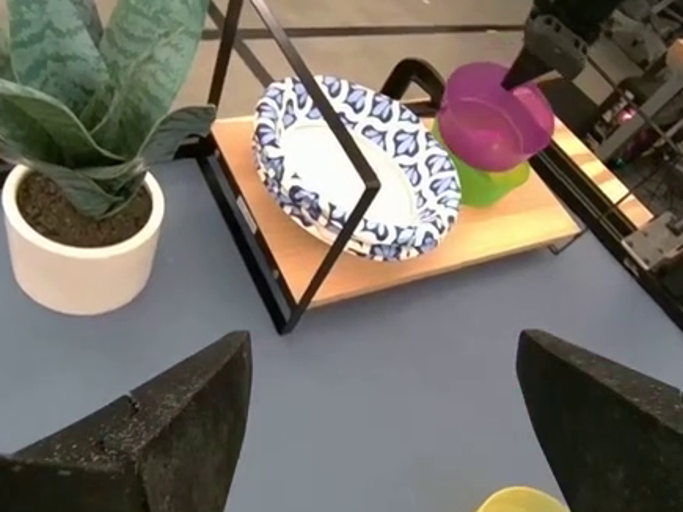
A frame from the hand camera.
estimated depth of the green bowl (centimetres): 52.2
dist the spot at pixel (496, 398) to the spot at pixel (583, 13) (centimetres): 34.9
